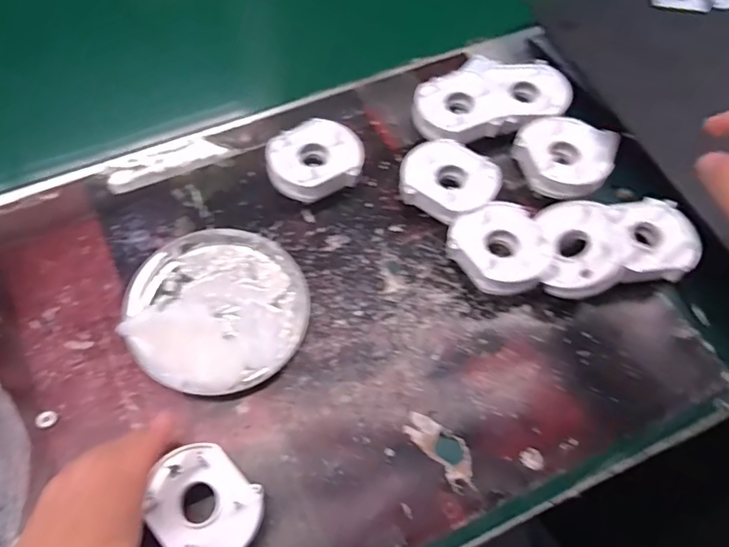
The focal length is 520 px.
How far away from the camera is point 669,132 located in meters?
0.476

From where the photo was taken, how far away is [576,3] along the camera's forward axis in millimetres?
524

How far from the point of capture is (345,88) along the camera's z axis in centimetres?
50.9

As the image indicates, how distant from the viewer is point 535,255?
388 millimetres

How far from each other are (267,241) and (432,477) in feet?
0.689

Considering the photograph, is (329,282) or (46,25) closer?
(329,282)

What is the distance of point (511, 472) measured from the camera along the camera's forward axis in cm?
34.6

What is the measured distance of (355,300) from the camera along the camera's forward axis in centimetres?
40.0

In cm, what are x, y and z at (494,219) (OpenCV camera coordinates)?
(9.7, -3.9, 40.7)

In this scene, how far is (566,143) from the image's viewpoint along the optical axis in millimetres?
448

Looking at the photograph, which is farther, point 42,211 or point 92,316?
point 42,211

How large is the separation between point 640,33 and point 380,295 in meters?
0.343

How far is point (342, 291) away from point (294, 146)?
0.125m

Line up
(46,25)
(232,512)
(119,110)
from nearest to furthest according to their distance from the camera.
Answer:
(232,512) → (46,25) → (119,110)

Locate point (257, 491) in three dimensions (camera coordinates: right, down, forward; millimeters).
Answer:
(-65, 133, 305)

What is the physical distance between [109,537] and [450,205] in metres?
0.313

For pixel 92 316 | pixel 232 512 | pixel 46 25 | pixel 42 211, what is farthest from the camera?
pixel 46 25

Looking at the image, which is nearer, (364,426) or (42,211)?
(364,426)

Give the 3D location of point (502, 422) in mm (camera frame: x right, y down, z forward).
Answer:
(95, 103, 363)

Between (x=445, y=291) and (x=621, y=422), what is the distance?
0.500 ft

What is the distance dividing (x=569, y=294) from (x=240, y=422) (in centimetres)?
25.3

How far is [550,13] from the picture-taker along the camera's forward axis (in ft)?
1.722

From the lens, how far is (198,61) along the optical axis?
1.031 meters
